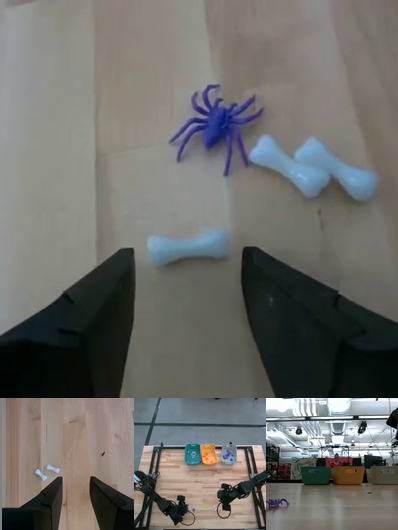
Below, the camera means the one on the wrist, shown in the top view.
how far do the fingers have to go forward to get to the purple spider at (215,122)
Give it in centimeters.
around 2.5 cm
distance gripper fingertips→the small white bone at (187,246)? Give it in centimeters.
around 0.6 cm
